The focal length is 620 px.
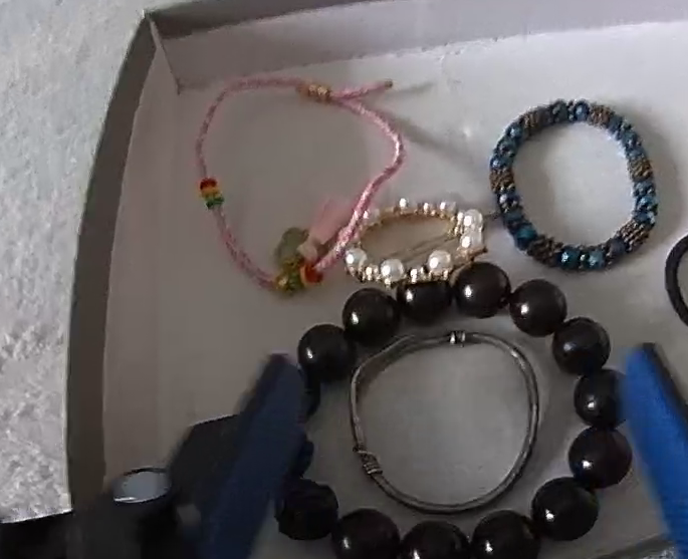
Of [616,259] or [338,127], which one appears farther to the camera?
[338,127]

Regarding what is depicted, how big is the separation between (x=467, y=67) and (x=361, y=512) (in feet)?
0.518

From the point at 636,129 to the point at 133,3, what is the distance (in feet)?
0.763

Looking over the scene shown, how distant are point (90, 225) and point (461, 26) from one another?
0.149m

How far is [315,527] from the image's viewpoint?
0.423 ft

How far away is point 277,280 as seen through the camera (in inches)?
6.69

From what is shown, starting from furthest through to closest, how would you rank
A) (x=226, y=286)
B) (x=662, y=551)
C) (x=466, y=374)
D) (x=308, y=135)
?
1. (x=308, y=135)
2. (x=226, y=286)
3. (x=466, y=374)
4. (x=662, y=551)

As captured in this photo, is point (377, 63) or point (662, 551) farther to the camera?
point (377, 63)

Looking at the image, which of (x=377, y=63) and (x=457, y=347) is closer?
(x=457, y=347)

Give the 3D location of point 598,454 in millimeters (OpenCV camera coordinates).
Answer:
(54, 40, 125)

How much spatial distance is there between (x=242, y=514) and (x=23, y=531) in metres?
0.035

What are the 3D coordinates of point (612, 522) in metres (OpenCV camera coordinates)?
(0.059, 0.058, 0.126)

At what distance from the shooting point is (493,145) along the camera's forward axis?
192 millimetres

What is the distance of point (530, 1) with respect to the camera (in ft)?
0.677

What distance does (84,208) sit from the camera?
0.482 ft

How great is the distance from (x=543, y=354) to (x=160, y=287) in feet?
0.345

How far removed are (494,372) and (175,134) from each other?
134 millimetres

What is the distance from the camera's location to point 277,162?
7.76 inches

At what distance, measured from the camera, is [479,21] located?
0.211 meters

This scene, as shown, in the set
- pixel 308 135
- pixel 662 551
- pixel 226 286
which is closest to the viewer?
pixel 662 551

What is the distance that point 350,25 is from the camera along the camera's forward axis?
0.685 feet

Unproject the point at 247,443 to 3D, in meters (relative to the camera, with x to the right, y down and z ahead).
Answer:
(-0.016, 0.027, 0.099)

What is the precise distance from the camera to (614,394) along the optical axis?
0.131 m
